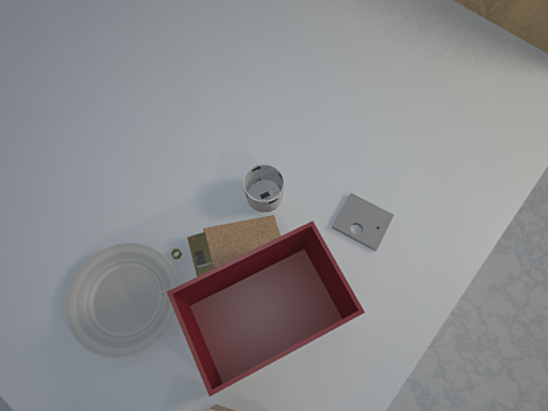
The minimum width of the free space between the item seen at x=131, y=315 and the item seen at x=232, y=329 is 8 millimeters.
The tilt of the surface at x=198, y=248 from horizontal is 0 deg.
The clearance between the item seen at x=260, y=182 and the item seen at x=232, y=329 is 83 millimeters.
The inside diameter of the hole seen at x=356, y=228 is 22 millimeters.
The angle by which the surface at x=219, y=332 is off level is 0 deg.
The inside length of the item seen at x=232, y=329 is 217 millimeters.
